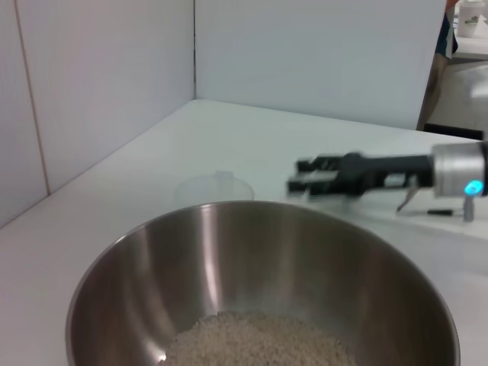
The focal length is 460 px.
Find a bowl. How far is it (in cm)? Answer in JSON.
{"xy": [197, 262], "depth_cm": 37.3}
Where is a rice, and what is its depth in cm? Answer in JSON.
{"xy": [229, 337], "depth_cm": 36.2}
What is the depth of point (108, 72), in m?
0.604
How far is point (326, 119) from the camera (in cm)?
80.2
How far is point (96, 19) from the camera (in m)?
0.562
